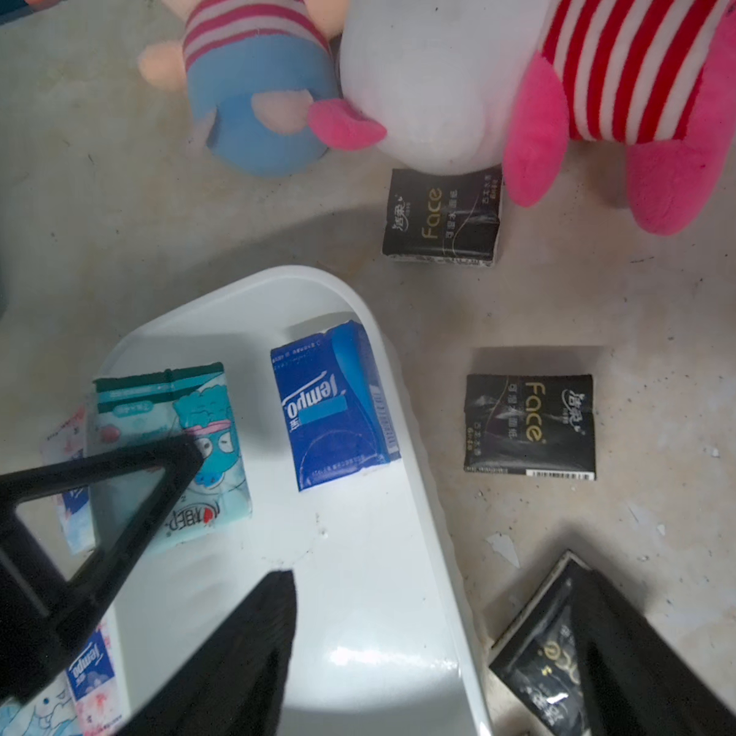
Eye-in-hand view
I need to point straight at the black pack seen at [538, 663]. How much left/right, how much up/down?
Right: 5.5 cm and down: 11.0 cm.
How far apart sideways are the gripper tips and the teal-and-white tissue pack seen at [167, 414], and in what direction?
Left: 11.1 cm.
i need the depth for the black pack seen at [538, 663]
18.7 cm.
